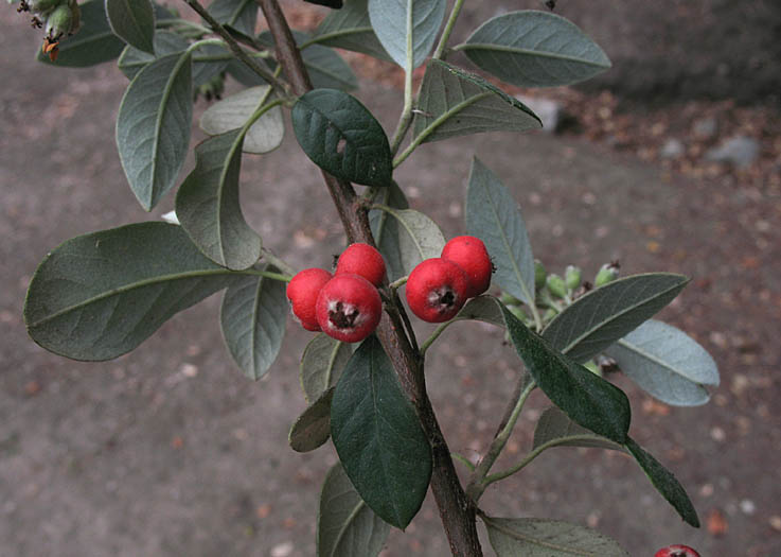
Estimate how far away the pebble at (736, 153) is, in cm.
100.8
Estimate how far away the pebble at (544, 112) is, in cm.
110.7
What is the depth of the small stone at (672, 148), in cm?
106.1
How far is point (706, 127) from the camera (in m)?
1.06
